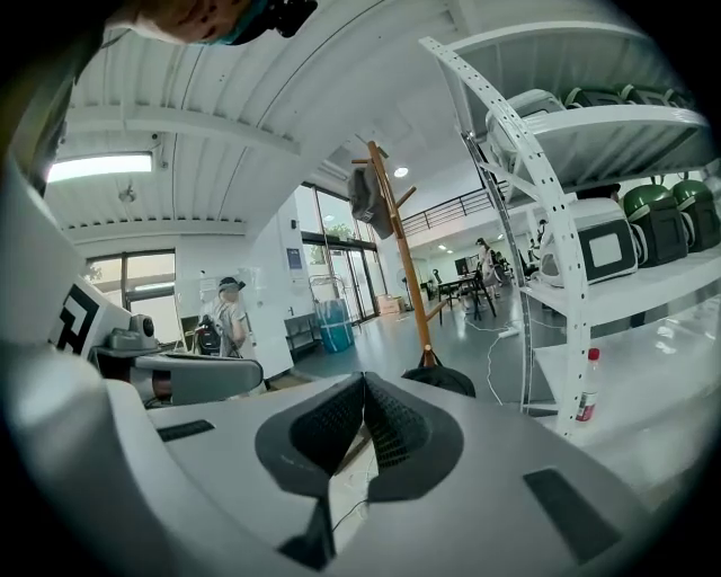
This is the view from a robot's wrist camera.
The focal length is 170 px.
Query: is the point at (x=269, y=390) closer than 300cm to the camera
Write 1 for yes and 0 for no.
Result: 1
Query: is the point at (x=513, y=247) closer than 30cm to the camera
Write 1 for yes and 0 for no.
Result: 0
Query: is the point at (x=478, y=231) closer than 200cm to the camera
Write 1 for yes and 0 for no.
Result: 0
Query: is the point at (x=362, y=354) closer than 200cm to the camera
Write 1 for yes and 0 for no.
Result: 0
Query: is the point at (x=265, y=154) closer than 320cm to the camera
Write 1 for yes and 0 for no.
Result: 1
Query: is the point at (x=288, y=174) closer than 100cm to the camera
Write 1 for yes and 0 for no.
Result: 0
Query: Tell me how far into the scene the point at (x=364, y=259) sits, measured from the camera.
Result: 562cm
